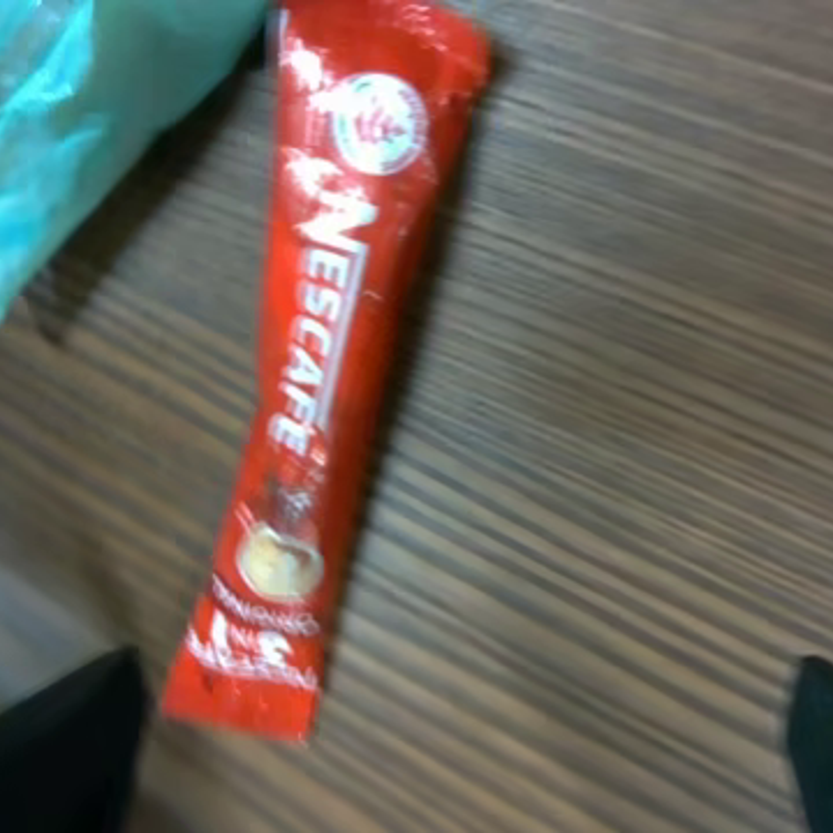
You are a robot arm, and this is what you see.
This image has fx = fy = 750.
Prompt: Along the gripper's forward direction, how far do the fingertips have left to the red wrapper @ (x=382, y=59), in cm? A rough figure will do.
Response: 6 cm.

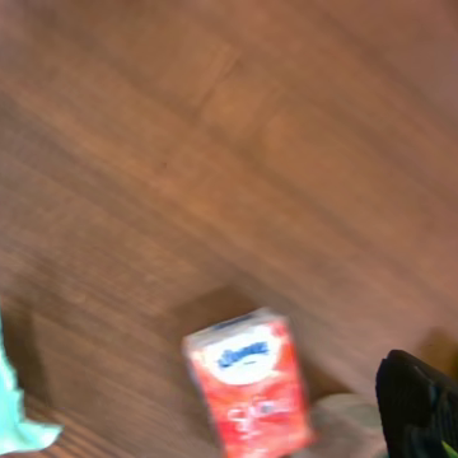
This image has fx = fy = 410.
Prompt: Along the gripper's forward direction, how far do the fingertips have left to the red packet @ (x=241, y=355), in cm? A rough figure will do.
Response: 9 cm.

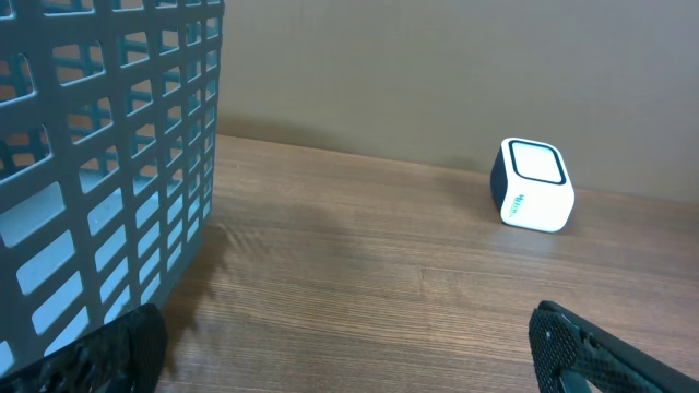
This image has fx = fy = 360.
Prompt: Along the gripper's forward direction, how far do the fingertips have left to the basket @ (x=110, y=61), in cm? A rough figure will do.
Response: 9 cm.

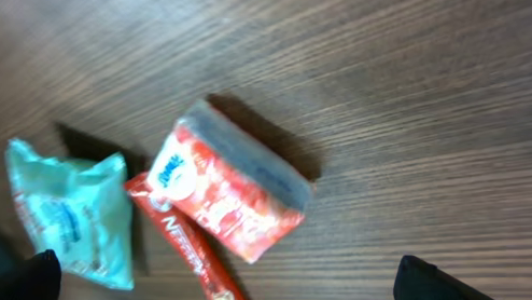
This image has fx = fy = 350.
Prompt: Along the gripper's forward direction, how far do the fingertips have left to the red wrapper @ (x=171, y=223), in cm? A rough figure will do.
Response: 11 cm.

